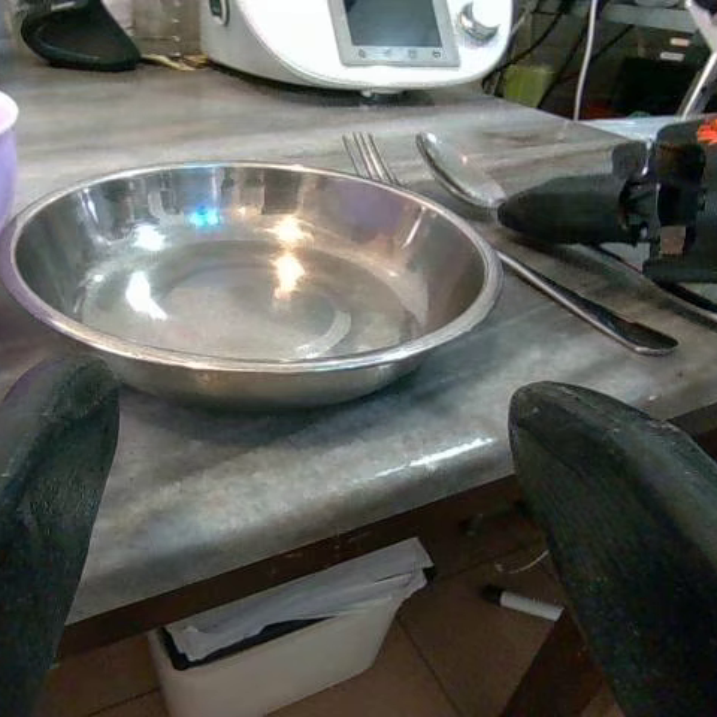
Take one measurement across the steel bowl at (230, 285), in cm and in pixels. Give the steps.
Physical size ≈ 14.7 cm
Edge pixels: (5, 285), (499, 285)
Size in pixels = 499 - 5 = 494 px
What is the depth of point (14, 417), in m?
0.074
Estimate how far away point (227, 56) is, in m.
0.579
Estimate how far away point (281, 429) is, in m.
0.170
